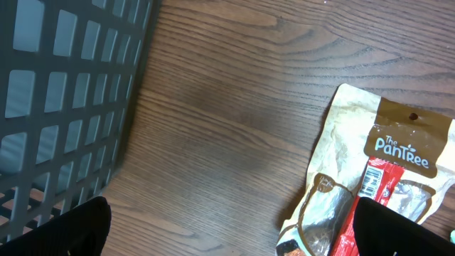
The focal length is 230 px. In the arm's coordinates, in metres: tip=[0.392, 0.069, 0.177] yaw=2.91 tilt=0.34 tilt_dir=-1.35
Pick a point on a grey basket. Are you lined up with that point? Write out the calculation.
Grey basket: pixel (64, 84)
Going straight down, the gripper lands at: (251, 135)
Error right in the image: about -0.110 m
Error up in the image: about 0.053 m
Image right, in the arm's axes = (cos(yaw), sin(yaw)) = (cos(2.91), sin(2.91)) = (-0.973, 0.230)
Image up, in the arm's axes = (-sin(yaw), cos(yaw)) = (-0.230, -0.973)
Move = error right * image right + error up * image up = -0.110 * (-0.973, 0.230) + 0.053 * (-0.230, -0.973) = (0.095, -0.077) m
Goal = tip + move = (0.392, 0.069) + (0.095, -0.077) = (0.487, -0.008) m
Distance to move = sqrt(0.095^2 + (-0.077)^2) = 0.122 m
Lined up (within 0.02 m)? 0.122 >= 0.02, so no
